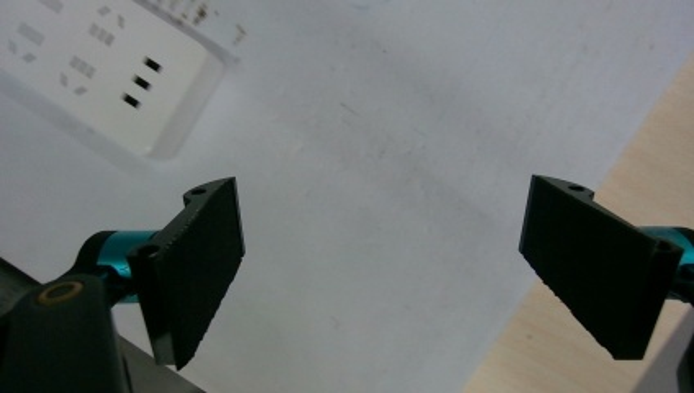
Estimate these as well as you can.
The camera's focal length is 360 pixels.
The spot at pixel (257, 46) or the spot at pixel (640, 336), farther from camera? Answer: Comparing the spot at pixel (640, 336) and the spot at pixel (257, 46), the more distant object is the spot at pixel (257, 46).
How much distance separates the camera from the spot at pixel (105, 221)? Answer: The image puts the spot at pixel (105, 221) at a depth of 27.2 centimeters.
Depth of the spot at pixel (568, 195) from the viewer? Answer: Along the camera's viewing axis, the spot at pixel (568, 195) is 8.6 centimeters out.
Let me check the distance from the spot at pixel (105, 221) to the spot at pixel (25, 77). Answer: The distance separating the spot at pixel (105, 221) and the spot at pixel (25, 77) is roughly 11.0 centimeters.
